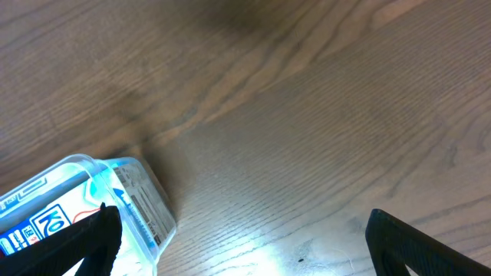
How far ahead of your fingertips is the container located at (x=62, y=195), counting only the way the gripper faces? Around 154 millimetres
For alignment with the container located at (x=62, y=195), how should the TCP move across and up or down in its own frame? 207 millimetres to the left, 106 millimetres down
